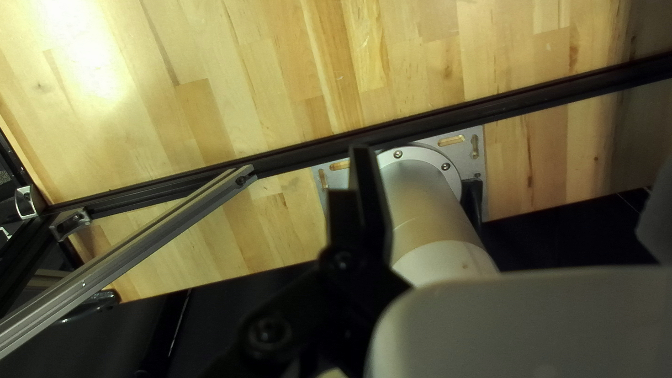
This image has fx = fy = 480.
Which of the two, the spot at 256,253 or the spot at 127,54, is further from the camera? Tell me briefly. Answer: The spot at 256,253, by depth.
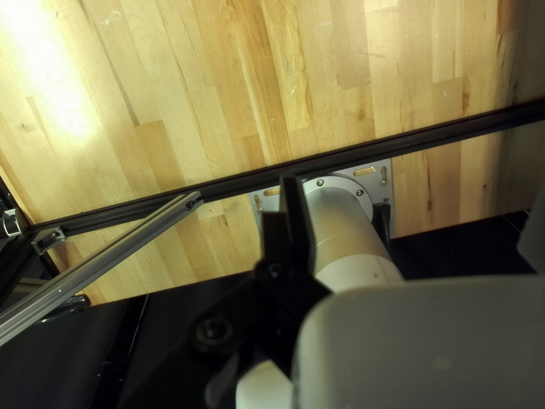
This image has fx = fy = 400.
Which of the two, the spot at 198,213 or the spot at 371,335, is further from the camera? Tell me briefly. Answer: The spot at 198,213, by depth.
